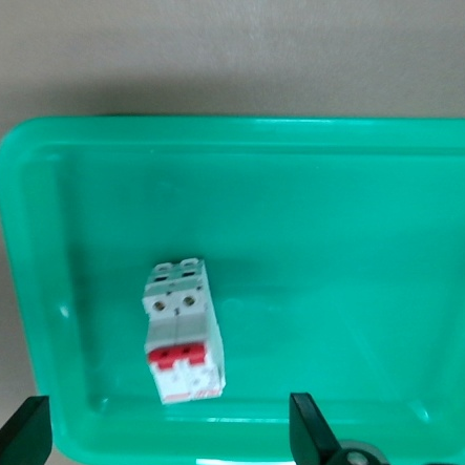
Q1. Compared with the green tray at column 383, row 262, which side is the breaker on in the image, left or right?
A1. Left

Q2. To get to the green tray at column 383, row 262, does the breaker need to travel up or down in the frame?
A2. Up

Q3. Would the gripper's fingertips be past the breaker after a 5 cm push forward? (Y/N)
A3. N

